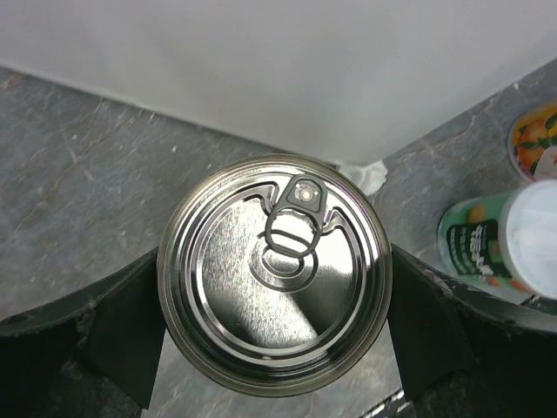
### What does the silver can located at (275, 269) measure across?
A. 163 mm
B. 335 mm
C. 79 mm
C. 79 mm

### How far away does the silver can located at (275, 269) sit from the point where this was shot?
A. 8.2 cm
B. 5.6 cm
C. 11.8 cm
C. 11.8 cm

